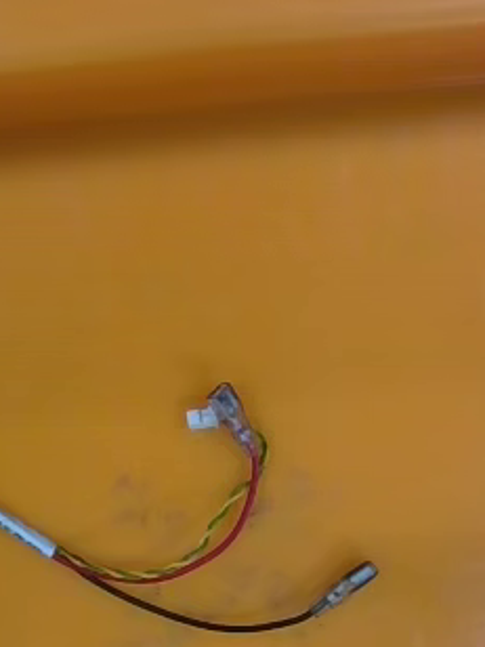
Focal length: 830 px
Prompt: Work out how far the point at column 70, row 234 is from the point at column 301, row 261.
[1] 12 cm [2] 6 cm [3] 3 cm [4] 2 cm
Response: 2

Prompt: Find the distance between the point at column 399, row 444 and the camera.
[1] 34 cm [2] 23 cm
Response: 2

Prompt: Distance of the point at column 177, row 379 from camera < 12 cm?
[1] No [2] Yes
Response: 1

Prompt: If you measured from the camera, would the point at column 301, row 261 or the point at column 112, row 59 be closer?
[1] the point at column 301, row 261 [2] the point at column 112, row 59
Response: 2

